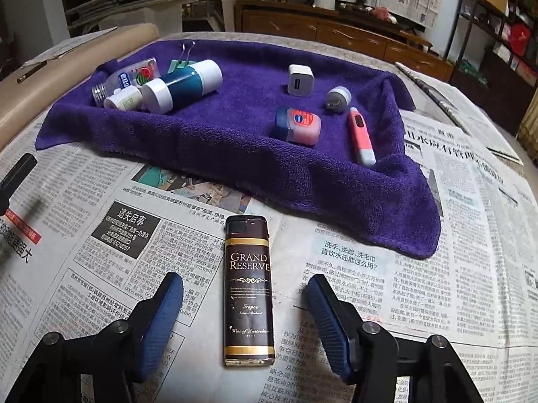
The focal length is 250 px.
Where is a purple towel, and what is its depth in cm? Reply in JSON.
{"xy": [224, 142], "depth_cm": 13.9}
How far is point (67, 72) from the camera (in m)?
0.286
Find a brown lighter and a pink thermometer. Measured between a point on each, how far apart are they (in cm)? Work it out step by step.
Brown lighter: at (249, 291), depth: about 11.2 cm
Pink thermometer: at (359, 136), depth: about 16.9 cm
Gap in the image plane: about 12.9 cm
Depth gap = 16.9 - 11.2 = 5.7 cm
Straight-line distance = sqrt(gap in the image plane^2 + depth gap^2) = sqrt(12.9^2 + 5.7^2) = 14.1 cm
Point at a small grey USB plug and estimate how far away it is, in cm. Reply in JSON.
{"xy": [338, 99], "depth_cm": 20.3}
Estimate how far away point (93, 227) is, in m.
0.143
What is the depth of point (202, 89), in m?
0.212
